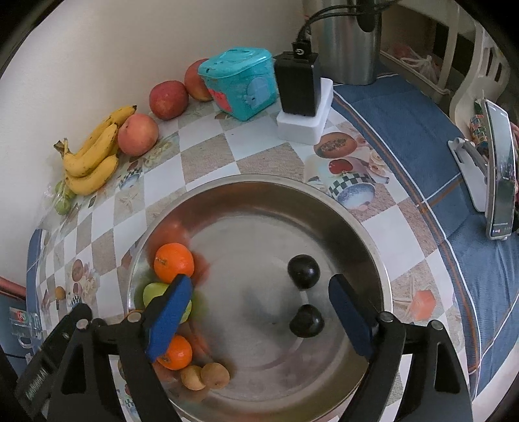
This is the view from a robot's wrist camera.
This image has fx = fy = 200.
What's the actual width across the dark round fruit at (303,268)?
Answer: 2.3 cm
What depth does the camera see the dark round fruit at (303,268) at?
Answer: 14.4 cm
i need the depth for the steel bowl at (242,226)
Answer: 19.1 cm
